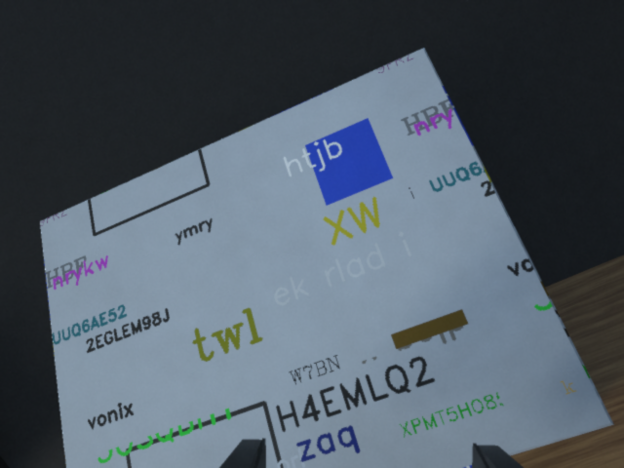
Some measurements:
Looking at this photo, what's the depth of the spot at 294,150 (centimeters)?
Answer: About 21.1 cm.
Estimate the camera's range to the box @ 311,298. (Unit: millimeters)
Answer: About 190 mm.
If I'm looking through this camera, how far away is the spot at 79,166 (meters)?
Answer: About 0.308 m.
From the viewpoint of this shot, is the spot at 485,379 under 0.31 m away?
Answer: Yep.
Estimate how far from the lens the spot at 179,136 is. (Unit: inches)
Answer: About 11.5 in.
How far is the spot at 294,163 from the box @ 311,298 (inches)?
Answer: About 2.3 in.
